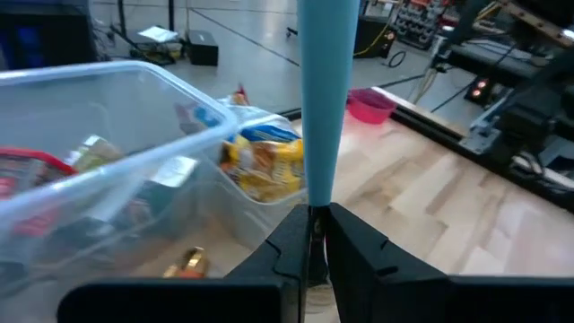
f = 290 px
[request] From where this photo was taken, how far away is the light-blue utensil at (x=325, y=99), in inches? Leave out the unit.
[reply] 3.0
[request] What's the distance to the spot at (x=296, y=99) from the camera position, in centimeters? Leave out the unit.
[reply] 281.8
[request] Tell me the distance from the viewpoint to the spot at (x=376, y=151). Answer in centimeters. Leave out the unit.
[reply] 61.1
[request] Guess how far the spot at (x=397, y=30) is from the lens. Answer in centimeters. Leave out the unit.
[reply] 503.6
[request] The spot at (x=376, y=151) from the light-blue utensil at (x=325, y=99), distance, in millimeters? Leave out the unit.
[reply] 563
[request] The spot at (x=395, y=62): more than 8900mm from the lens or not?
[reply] no
